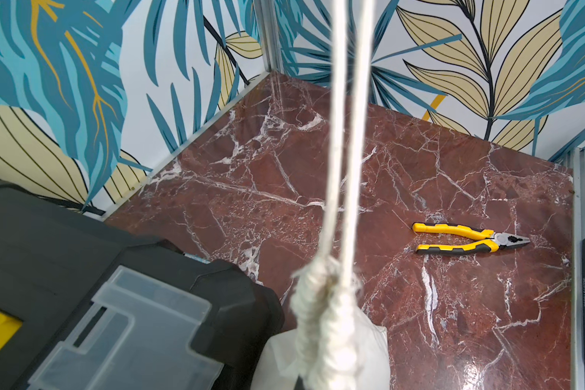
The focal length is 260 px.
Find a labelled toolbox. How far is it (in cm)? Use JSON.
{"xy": [108, 351], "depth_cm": 16.4}
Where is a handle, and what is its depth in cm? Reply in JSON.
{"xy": [433, 228], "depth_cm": 41.5}
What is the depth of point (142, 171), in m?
0.51
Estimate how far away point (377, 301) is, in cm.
36.6
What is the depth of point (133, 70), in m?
0.43
